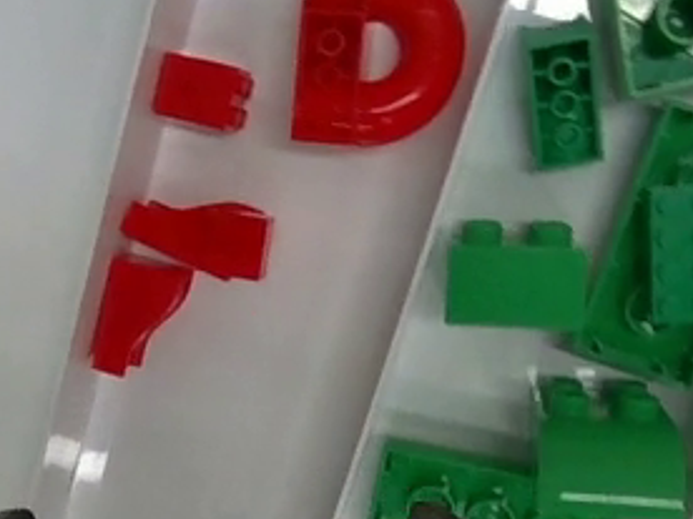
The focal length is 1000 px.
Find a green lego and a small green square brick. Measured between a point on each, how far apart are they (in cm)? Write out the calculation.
Green lego: at (684, 8), depth: about 22.0 cm
Small green square brick: at (505, 284), depth: about 23.0 cm
Difference in the image plane: about 7.2 cm
Depth difference = 23.0 - 22.0 = 1.0 cm
Straight-line distance = sqrt(difference in the image plane^2 + depth difference^2) = sqrt(7.2^2 + 1.0^2) = 7.3 cm
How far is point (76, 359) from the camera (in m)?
0.272
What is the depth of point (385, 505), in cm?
27.0
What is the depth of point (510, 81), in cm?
24.7
